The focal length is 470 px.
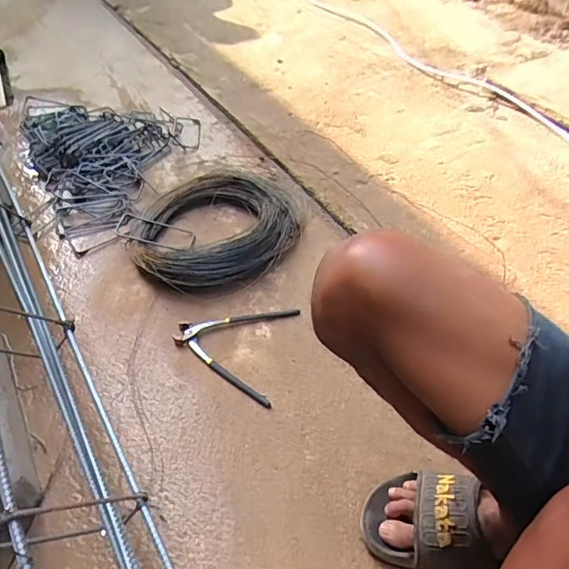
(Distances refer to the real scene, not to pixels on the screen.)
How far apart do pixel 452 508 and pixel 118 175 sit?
3.241 ft

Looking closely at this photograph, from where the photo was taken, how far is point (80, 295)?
35.16 inches

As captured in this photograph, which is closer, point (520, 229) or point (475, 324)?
point (475, 324)

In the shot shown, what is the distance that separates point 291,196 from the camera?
1072 millimetres

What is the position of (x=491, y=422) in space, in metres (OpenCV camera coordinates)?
(0.155, 0.103, 0.354)

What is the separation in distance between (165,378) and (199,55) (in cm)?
141.2

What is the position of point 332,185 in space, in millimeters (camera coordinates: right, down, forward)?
(112, -228, 1091)

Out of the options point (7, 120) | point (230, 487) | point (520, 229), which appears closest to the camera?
point (230, 487)

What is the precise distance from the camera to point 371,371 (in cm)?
41.5

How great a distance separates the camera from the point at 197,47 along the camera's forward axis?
5.986ft

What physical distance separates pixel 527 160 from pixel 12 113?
1.53m

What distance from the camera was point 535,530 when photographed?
13.72 inches

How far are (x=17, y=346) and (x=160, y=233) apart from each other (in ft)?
1.13

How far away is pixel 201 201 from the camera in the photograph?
3.440 ft

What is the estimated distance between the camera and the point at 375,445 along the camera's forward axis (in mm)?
667

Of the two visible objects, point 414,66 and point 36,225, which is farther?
point 414,66

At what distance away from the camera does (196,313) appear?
0.84 meters

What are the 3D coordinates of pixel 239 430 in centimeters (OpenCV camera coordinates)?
(-6.6, 21.2, 68.6)

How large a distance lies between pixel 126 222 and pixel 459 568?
84.5cm

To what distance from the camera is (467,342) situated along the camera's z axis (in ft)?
1.17

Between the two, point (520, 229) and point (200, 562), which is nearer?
point (200, 562)

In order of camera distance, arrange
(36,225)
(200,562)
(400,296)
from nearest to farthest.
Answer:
(400,296) < (200,562) < (36,225)

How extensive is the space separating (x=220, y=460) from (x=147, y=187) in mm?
715
